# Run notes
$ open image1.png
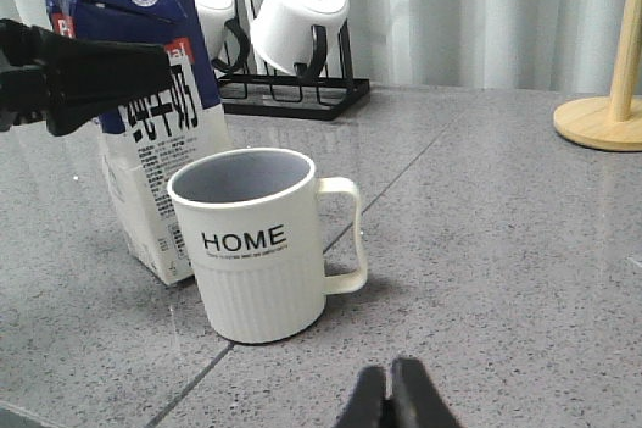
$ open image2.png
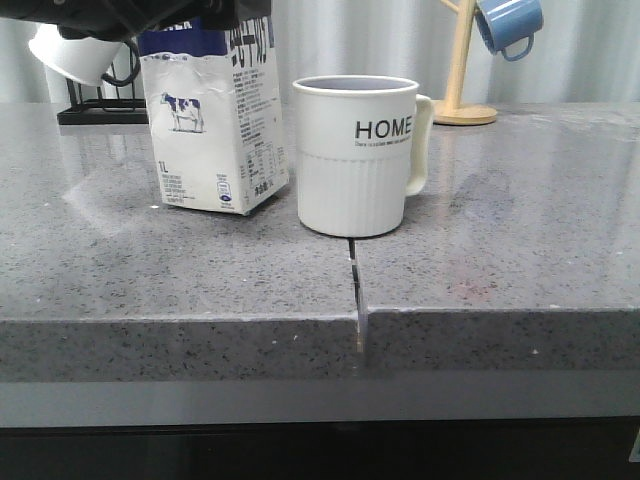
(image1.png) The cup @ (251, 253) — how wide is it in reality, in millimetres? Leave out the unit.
103

